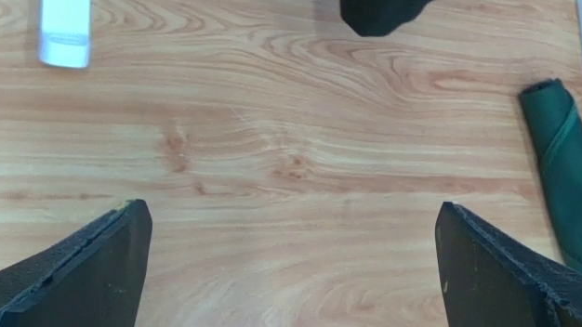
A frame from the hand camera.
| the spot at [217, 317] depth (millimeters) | 400 |
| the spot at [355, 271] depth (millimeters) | 451 |
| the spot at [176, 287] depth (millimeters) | 394 |
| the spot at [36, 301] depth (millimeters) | 86 |
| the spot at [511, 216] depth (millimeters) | 527 |
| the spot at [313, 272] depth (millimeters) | 437 |
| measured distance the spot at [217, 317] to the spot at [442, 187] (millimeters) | 218 |
